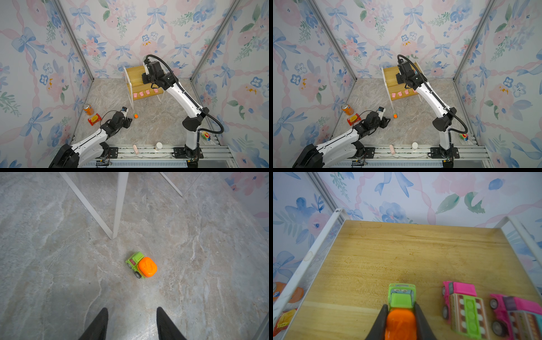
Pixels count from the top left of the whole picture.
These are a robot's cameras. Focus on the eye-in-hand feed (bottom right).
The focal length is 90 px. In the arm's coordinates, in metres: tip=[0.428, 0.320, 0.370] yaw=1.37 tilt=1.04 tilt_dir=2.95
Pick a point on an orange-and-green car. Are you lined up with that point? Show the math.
Orange-and-green car: pixel (400, 317)
Where the gripper would land if it went straight down: (399, 309)
Error right in the image: about 0.001 m
Error up in the image: about -0.007 m
Image right, in the arm's axes = (cos(yaw), sin(yaw)) = (cos(1.37), sin(1.37)) = (0.199, 0.980)
Image up, in the arm's axes = (-sin(yaw), cos(yaw)) = (-0.980, 0.199)
Move = error right * image right + error up * image up = 0.001 * (0.199, 0.980) + (-0.007) * (-0.980, 0.199) = (0.007, 0.000) m
Target = tip + move = (0.428, 0.320) + (0.007, 0.000) = (0.435, 0.320) m
Distance to move = sqrt(0.007^2 + 0.000^2) = 0.007 m
Lined up (within 0.02 m)? 0.007 < 0.02, so yes
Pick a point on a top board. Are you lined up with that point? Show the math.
Top board: pixel (389, 253)
Where the gripper would land if it went straight down: (399, 309)
Error right in the image: about -0.015 m
Error up in the image: about 0.074 m
Image right, in the arm's axes = (cos(yaw), sin(yaw)) = (cos(1.37), sin(1.37)) = (0.199, 0.980)
Image up, in the arm's axes = (-sin(yaw), cos(yaw)) = (-0.980, 0.199)
Move = error right * image right + error up * image up = -0.015 * (0.199, 0.980) + 0.074 * (-0.980, 0.199) = (-0.076, 0.000) m
Target = tip + move = (0.428, 0.320) + (-0.076, 0.000) = (0.352, 0.320) m
Distance to move = sqrt((-0.076)^2 + 0.000^2) = 0.076 m
Lined up (within 0.02 m)? 0.076 >= 0.02, so no
